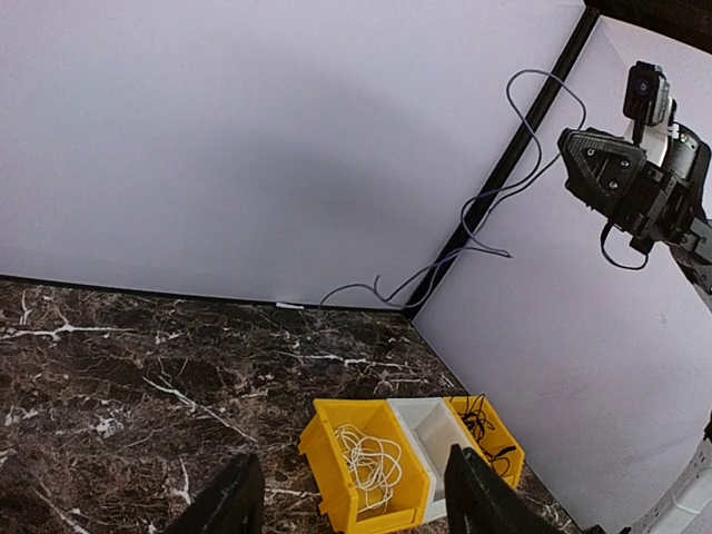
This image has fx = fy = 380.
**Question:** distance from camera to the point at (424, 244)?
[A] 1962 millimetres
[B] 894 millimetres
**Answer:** [B]

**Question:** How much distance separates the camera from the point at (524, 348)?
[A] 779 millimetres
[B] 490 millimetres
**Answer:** [A]

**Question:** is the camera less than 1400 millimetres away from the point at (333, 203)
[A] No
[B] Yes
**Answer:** [B]

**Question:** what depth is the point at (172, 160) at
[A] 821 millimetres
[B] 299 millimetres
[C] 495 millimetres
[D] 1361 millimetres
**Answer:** [C]

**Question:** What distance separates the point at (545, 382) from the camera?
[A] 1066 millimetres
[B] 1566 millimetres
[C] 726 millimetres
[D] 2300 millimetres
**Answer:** [C]

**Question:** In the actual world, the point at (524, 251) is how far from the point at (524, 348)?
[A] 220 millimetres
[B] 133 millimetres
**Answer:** [A]

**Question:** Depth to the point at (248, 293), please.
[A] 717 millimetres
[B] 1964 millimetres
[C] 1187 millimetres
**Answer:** [A]

